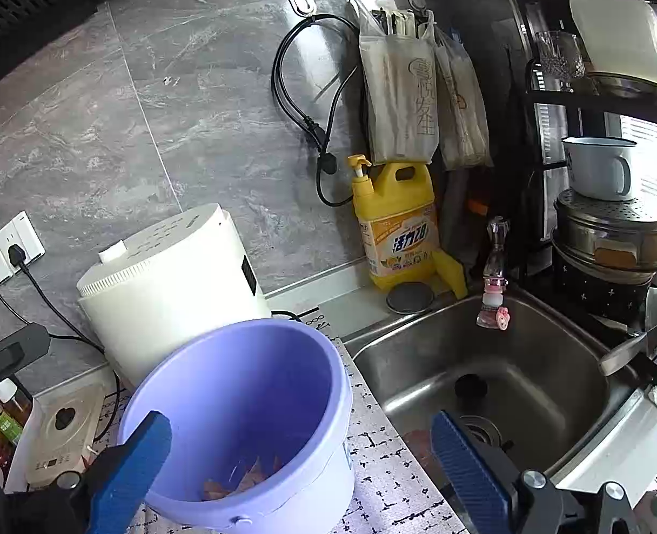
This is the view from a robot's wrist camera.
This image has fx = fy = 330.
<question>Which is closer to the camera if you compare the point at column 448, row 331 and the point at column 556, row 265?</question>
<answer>The point at column 556, row 265.</answer>
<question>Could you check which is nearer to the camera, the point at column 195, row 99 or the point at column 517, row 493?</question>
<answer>The point at column 517, row 493.</answer>
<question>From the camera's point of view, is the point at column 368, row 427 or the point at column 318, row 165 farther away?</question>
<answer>The point at column 318, row 165.</answer>
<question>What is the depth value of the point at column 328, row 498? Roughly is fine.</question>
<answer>0.22 metres.</answer>
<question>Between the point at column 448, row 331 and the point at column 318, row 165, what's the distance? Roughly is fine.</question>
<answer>0.35 metres.</answer>
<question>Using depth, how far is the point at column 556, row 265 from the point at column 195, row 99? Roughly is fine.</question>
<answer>0.62 metres.</answer>
